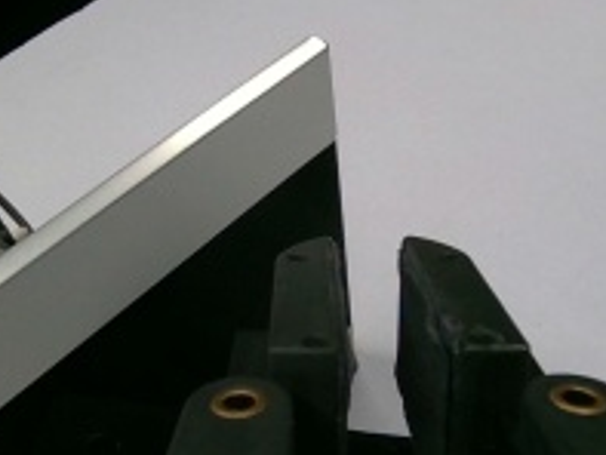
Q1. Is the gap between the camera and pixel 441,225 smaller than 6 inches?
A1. No

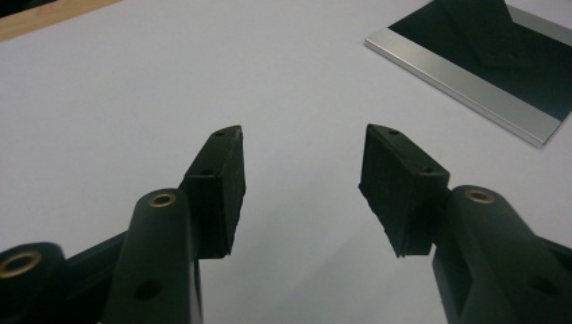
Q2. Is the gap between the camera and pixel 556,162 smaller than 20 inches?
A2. Yes

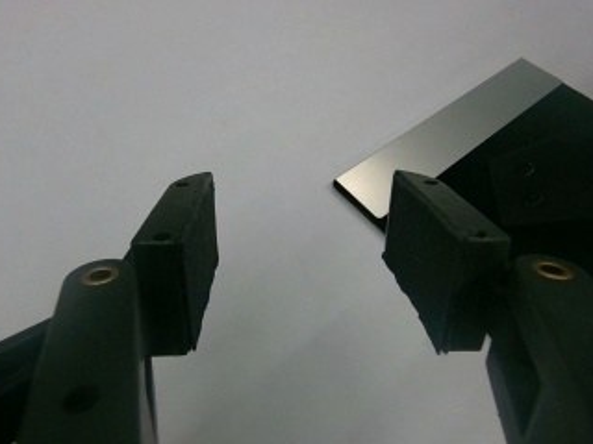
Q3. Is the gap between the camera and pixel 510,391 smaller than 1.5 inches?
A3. No

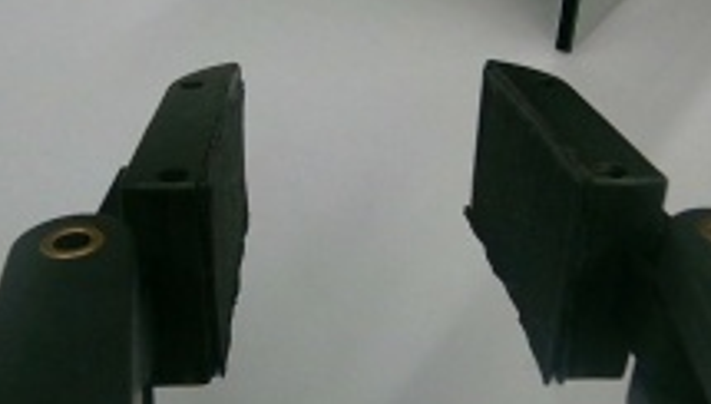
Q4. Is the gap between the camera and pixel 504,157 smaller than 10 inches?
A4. Yes

